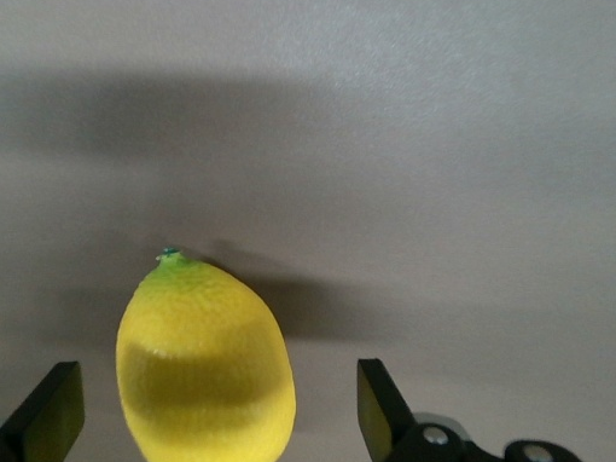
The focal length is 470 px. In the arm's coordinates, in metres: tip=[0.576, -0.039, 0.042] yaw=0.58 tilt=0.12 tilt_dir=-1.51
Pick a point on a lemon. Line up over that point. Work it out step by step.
Lemon: pixel (207, 377)
Spot straight below the gripper: (221, 366)
Offset right in the image ≈ -0.004 m
Offset up in the image ≈ 0.004 m
Image right, in the arm's axes = (cos(yaw), sin(yaw)) = (cos(0.58), sin(0.58)) = (0.836, 0.548)
Image up, in the arm's axes = (-sin(yaw), cos(yaw)) = (-0.548, 0.836)
Move = offset right · image right + offset up · image up = -0.004 · (0.836, 0.548) + 0.004 · (-0.548, 0.836) = (-0.006, 0.001) m
New position = tip + move = (0.576, -0.039) + (-0.006, 0.001) = (0.570, -0.038) m
Length of the move = √((-0.006)² + 0.001²) = 0.006 m
Lined up to begin with (within 0.02 m)? 0.006 < 0.02, so yes
